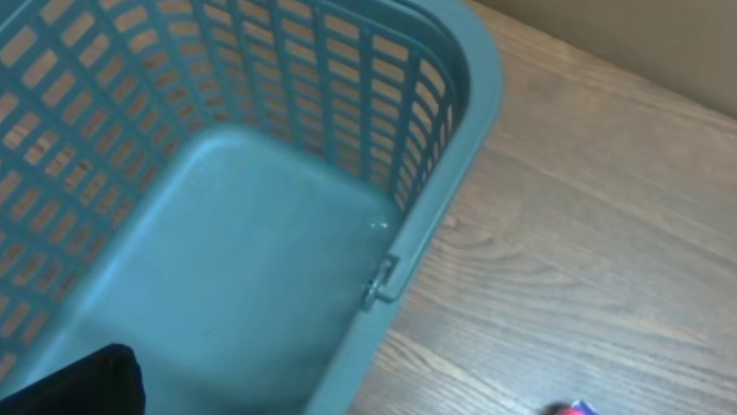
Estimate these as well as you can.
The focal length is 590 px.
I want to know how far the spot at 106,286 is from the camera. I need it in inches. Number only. 22.1
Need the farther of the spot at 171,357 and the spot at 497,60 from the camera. spot at 171,357
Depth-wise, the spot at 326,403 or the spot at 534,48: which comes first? spot at 326,403
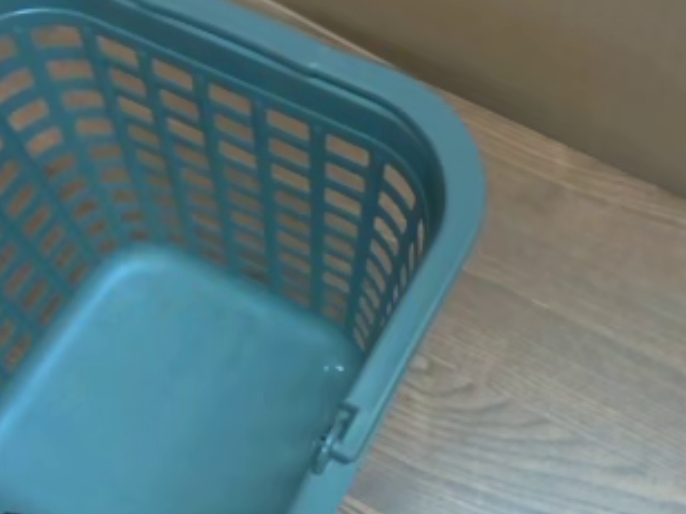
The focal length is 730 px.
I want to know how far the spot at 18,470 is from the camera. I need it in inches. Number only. 20.9
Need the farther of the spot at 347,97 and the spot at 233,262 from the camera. spot at 233,262
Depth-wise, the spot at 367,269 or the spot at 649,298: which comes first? spot at 367,269
